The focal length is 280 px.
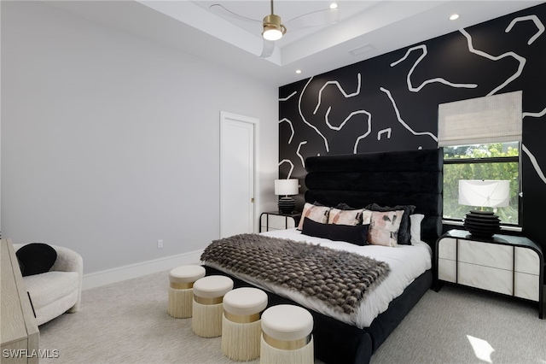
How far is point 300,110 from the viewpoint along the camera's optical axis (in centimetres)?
502

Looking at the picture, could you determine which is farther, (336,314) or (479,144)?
(479,144)

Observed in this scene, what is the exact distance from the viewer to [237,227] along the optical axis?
4742 millimetres

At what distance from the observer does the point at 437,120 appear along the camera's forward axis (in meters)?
3.49

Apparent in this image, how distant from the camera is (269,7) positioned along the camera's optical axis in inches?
131

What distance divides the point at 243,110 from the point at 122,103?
6.36ft

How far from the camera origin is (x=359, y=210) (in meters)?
3.42

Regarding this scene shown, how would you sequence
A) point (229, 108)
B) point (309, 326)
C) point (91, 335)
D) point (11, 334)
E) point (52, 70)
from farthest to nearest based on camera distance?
1. point (229, 108)
2. point (52, 70)
3. point (91, 335)
4. point (309, 326)
5. point (11, 334)

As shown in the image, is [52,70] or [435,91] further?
[435,91]

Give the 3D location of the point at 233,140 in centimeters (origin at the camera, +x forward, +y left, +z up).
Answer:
(465, 67, 70)

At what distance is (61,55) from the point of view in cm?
293

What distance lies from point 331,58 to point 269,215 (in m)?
2.72

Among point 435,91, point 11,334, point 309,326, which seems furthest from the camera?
point 435,91

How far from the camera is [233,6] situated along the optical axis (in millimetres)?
3309

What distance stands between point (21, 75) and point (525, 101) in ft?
16.9

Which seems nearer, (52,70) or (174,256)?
(52,70)

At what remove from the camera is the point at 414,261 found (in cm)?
266

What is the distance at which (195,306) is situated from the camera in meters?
2.16

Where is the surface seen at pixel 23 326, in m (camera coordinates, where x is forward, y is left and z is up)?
(0.91, 0.82, -0.48)

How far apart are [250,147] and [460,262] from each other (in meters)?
3.45

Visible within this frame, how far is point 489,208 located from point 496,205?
0.61 m

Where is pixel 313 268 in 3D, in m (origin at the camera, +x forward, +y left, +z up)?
(2.11, -0.31, -0.66)

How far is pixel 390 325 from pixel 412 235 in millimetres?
1425
